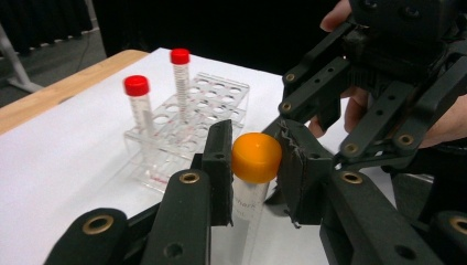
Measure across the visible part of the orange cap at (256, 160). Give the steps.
True size ≈ 2.0 cm
Edges: (256, 133), (256, 182)
Apparent size = 182 − 133 = 49 px
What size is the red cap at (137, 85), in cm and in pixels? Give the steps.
True size ≈ 1.9 cm
Edges: (125, 85), (148, 85)
Apparent size = 148 − 125 = 23 px
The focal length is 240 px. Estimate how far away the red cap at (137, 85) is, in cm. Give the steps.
Depth = focal length × true size / apparent size = 240 × 1.9 / 23 = 19.8 cm
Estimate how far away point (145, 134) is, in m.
0.233
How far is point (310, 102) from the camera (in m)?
0.146
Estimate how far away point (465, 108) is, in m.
0.142
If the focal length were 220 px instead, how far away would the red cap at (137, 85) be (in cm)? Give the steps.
Depth = focal length × true size / apparent size = 220 × 1.9 / 23 = 18.2 cm
